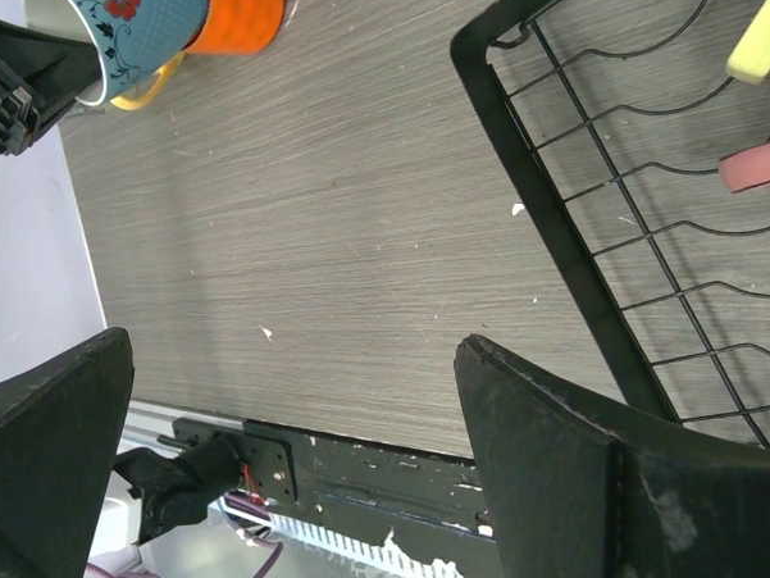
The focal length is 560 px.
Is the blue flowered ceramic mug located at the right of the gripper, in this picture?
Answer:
No
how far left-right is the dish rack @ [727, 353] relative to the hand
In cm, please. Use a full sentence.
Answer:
Lining my fingers up with the dish rack takes a sideways move of 24.2 centimetres to the right.
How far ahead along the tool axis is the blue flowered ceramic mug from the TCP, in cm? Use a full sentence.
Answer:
The gripper's remaining advance to be level with the blue flowered ceramic mug is 26.6 centimetres.
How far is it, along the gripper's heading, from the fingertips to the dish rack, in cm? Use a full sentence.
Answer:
Along the tool axis, the dish rack sits beyond the tool tip by 8.3 centimetres.
